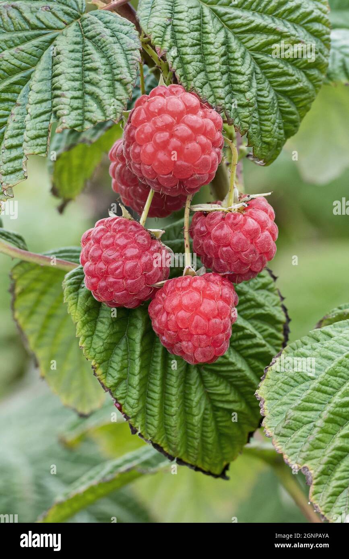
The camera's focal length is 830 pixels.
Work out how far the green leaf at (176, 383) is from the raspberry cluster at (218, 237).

Around 40 millimetres.

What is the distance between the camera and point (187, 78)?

Around 183 millimetres.

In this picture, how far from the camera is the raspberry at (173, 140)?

Around 180 millimetres.

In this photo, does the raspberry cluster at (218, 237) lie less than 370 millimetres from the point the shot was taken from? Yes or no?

Yes.

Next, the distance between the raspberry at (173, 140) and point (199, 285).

Around 33 millimetres.

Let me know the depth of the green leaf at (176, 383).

Around 207 millimetres.

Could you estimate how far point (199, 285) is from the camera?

Around 188 millimetres.

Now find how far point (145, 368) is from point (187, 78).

Around 70 millimetres.

